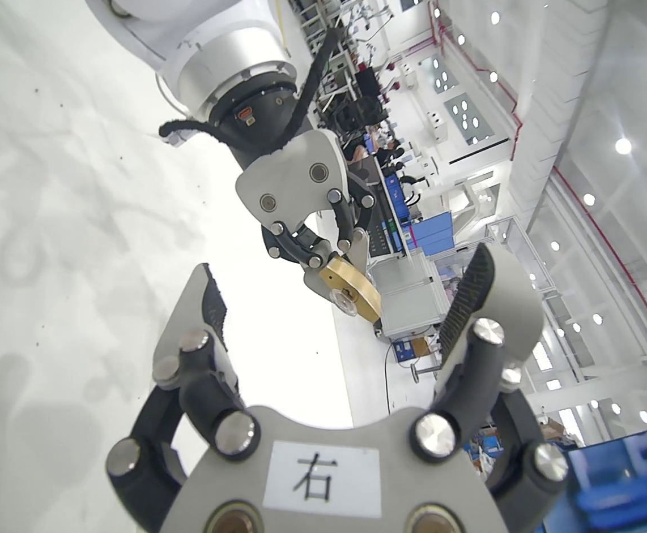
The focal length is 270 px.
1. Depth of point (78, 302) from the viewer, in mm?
201 millimeters.
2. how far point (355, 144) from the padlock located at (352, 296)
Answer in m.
5.767 meters.
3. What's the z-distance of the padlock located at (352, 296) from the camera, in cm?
17.4 centimeters.
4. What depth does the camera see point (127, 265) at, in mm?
245 millimeters.
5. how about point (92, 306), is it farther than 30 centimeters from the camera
No.
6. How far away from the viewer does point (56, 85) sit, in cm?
22.3 centimeters.
